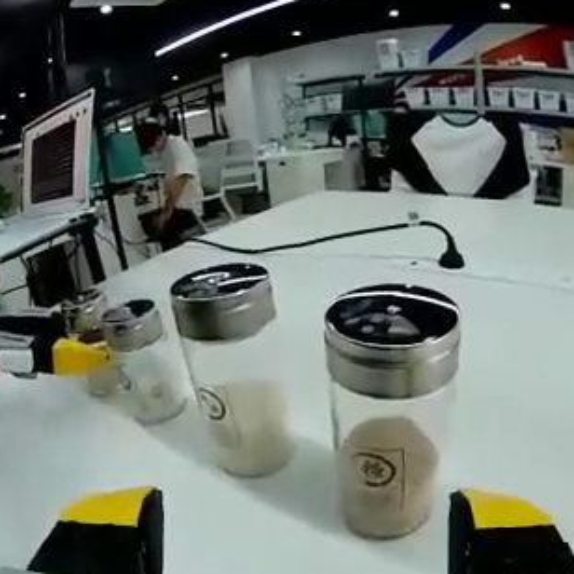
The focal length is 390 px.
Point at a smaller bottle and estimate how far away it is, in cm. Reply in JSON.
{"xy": [142, 375], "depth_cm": 26.3}
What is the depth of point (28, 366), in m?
0.26
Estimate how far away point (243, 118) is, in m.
5.47
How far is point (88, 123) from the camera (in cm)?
59.0
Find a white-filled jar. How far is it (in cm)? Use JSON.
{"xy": [224, 308], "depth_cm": 18.3}
